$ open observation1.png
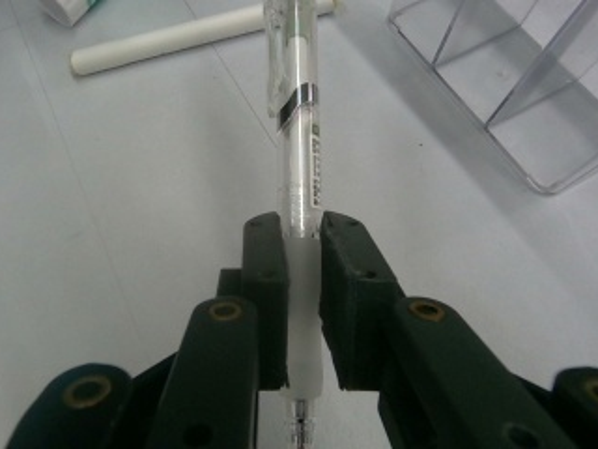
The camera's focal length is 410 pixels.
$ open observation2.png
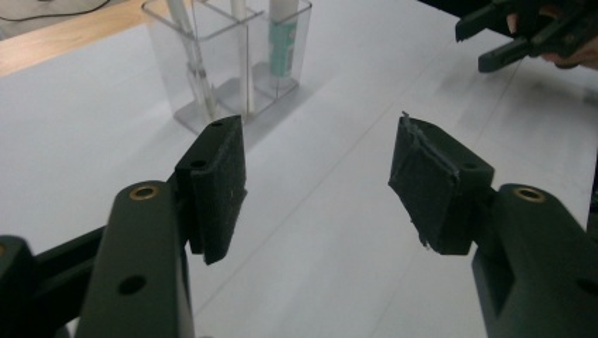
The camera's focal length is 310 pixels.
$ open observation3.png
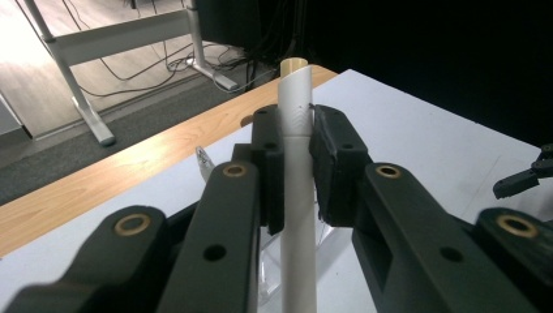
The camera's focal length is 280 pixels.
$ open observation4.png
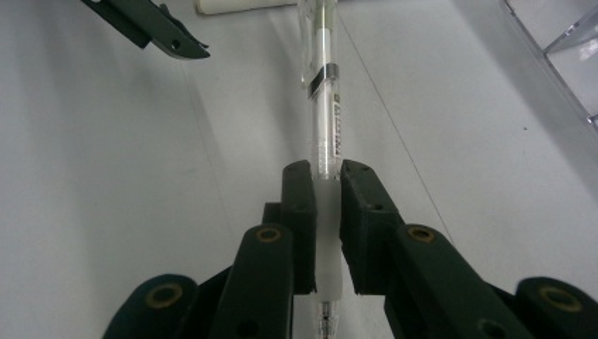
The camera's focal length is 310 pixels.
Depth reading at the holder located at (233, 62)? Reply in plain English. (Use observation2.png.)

About 22.5 centimeters from the camera.

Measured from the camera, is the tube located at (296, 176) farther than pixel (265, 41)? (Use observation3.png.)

No

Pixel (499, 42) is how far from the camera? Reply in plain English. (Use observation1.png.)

Depth: 22.1 centimeters.

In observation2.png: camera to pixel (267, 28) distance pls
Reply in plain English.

Approximately 23.3 centimeters.

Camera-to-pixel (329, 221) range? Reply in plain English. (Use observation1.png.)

It's roughly 9.5 centimeters from the lens.

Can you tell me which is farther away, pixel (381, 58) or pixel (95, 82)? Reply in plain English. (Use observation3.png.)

Pixel (95, 82), I'd say.

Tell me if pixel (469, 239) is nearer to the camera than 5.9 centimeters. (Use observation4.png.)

No

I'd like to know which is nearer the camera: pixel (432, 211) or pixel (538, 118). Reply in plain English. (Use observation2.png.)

pixel (432, 211)

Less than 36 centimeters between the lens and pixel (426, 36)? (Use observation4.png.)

Yes

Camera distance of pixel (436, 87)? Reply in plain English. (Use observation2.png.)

Estimated at 36.2 centimeters.

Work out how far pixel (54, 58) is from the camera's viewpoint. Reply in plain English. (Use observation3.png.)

About 131.0 centimeters.

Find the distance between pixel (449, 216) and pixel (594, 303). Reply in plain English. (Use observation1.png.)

About 6.6 centimeters, straight-line.

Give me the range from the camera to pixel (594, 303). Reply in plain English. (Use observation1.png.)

I'd say 17.5 centimeters.

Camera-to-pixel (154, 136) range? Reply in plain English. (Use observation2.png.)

The camera is 26.8 centimeters from pixel (154, 136).

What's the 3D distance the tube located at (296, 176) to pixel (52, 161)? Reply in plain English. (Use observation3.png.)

About 150.5 centimeters apart.

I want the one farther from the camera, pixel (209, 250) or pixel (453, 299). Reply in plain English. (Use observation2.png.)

The farther one is pixel (453, 299).

